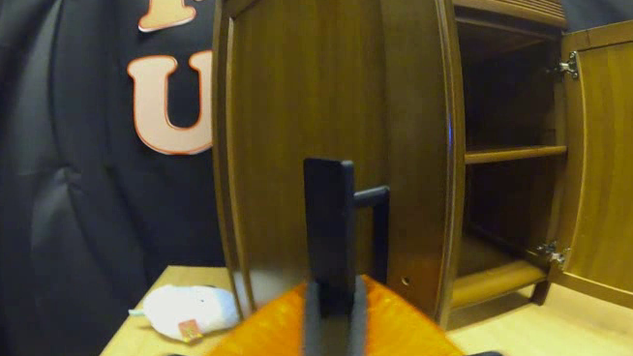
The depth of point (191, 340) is 47.6 centimetres.
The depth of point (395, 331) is 9.2 centimetres.
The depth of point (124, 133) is 77.7 centimetres.
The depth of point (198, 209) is 85.1 centimetres.
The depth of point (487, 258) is 59.5 centimetres.
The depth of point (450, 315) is 54.2 centimetres.
